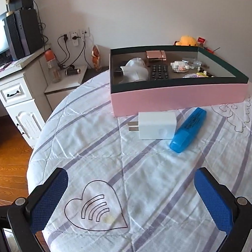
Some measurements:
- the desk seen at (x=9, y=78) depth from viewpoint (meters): 0.703
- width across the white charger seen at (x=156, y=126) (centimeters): 3.8
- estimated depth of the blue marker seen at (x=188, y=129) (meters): 0.201
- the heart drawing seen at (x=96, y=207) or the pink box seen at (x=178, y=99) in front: heart drawing
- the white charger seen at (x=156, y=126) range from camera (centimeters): 19.0
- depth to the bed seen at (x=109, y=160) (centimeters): 18.8
